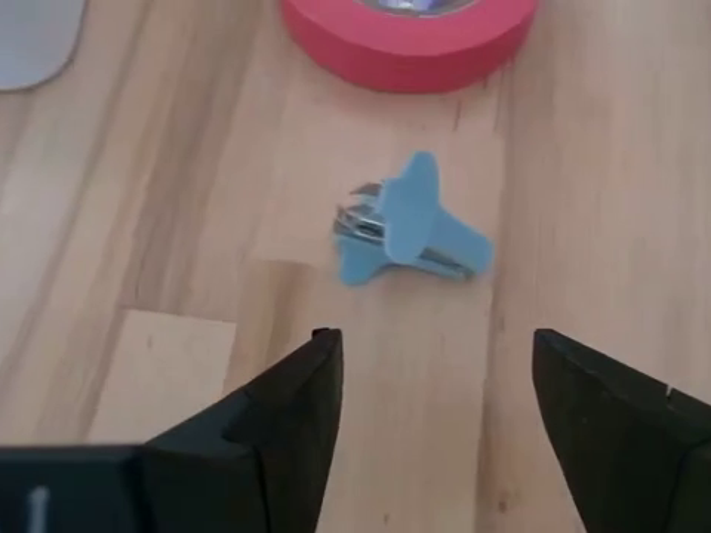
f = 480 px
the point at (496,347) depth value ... 6.9 in
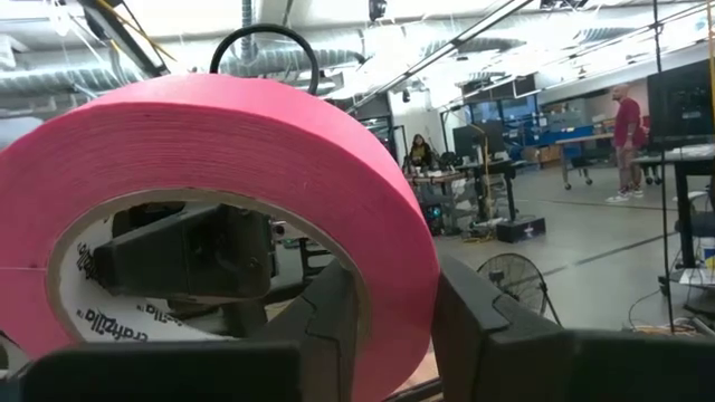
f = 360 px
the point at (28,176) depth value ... 3.0 in
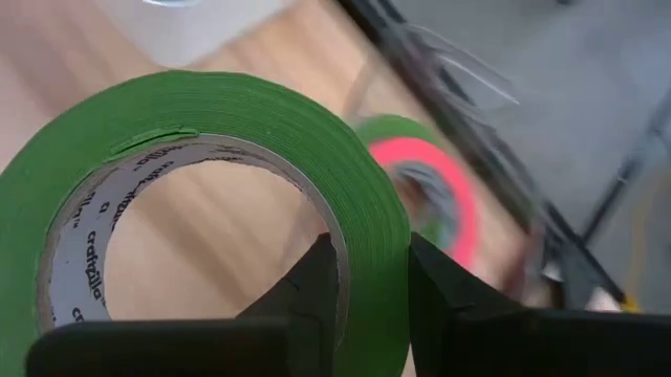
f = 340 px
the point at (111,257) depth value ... 9.0 in
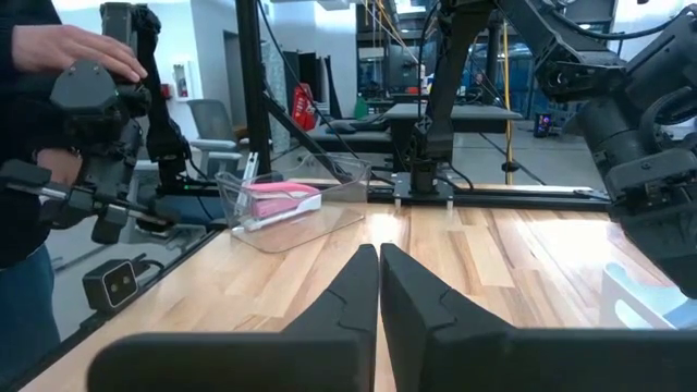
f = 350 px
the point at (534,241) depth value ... 22.7 in
